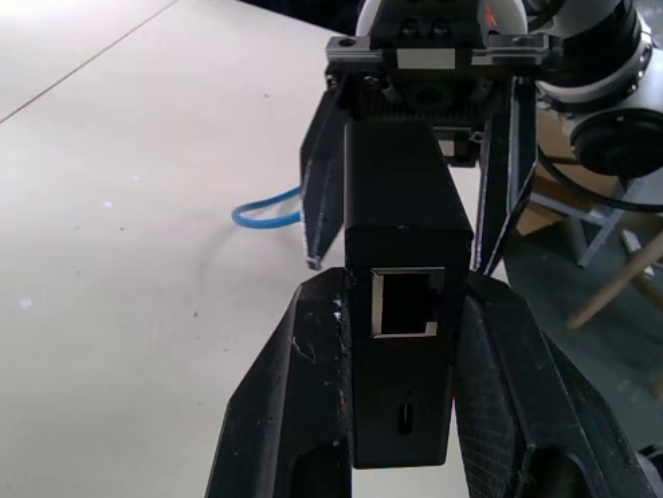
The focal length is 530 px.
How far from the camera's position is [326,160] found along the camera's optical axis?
0.505ft

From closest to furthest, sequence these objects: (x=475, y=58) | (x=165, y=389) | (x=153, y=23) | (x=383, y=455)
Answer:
(x=383, y=455) < (x=475, y=58) < (x=165, y=389) < (x=153, y=23)

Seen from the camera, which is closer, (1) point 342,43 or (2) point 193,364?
(1) point 342,43

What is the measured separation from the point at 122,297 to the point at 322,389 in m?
0.234

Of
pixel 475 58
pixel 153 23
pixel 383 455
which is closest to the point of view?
pixel 383 455

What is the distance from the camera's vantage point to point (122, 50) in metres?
0.481

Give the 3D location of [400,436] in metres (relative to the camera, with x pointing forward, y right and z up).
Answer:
(0.102, 0.013, -0.036)

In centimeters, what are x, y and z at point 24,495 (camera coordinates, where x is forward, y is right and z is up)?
(19.3, -11.0, -8.9)

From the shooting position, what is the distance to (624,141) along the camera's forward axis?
300 mm

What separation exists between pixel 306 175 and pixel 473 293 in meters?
0.080

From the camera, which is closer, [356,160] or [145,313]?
[356,160]

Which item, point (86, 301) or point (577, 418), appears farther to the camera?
point (86, 301)

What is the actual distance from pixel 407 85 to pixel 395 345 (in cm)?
9.7

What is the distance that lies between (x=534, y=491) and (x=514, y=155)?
9.0 centimetres

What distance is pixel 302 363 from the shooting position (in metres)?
0.069

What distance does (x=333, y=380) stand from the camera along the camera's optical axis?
0.066m

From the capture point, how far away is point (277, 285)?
31.0cm

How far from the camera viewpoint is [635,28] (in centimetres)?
26.4

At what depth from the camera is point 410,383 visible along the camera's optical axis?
0.313 feet

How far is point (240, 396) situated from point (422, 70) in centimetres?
11.9

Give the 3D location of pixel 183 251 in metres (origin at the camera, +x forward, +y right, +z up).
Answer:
(0.311, -0.086, -0.002)

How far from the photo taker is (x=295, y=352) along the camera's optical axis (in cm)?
7.1
